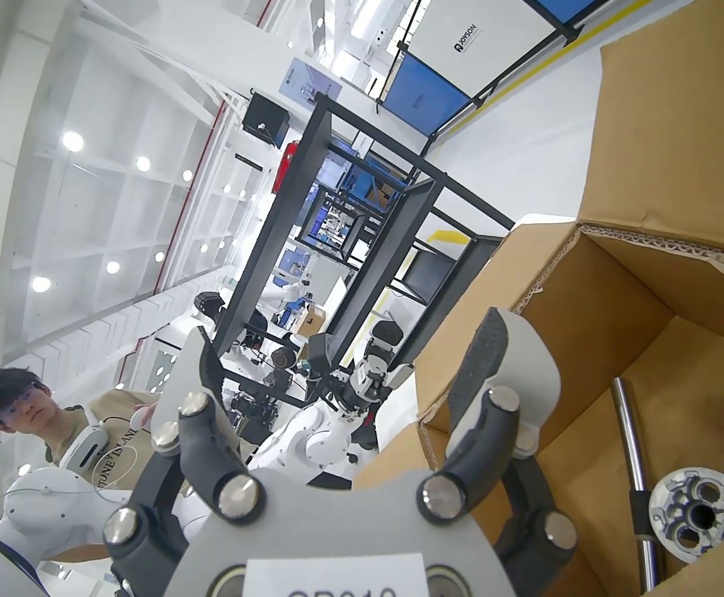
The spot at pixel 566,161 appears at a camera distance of 135.1 centimeters.
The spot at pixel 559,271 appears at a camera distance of 21.5 centimeters.
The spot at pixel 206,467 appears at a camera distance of 6.9 centimeters.
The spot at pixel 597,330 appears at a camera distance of 23.8 centimeters.
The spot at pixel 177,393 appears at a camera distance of 9.0 centimeters.
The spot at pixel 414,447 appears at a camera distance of 26.8 centimeters.
